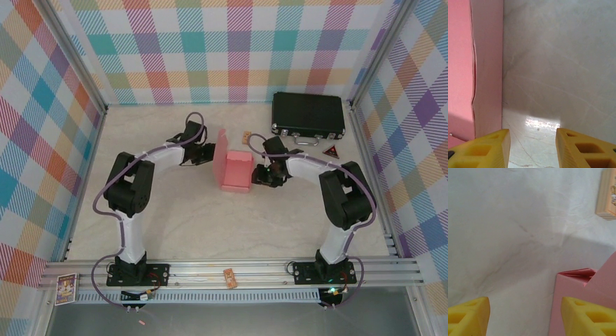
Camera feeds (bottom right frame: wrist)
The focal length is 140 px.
### How far apart, point to point, are the tan wooden block at 610,193 and the point at 506,203?
5.2 inches

### If I'm looking through this camera, how far away is the pink box wall at 610,280?
3.7 inches

### Determine the additional camera distance of the tan wooden block at 610,193 over the point at 587,274.
1.0 inches

### I'd like to know the distance between the point at 464,189 and the pink box wall at 610,280.
4.8 inches

### Find the depth of the point at 464,189.
4.0 inches

### Along the viewing direction, how far away is the point at 521,203?
5.0 inches

### Which sits closer to the camera, the point at 594,259 or the point at 506,203, in this frame?
the point at 506,203

